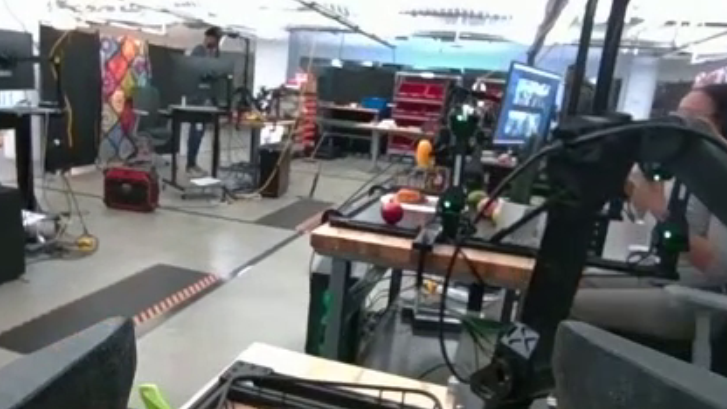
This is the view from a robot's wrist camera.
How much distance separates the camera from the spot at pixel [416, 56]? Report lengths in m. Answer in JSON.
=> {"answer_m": 5.78}
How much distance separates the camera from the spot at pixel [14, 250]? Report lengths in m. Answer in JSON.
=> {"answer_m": 3.30}
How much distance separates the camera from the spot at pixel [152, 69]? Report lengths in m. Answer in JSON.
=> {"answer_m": 5.76}
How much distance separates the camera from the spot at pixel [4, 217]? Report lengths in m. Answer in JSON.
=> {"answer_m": 3.20}
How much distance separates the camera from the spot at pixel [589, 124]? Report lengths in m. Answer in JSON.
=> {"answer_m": 0.60}
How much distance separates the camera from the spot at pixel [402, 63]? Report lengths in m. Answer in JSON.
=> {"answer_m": 5.83}
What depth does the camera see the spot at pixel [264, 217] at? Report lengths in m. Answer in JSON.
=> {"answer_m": 5.50}
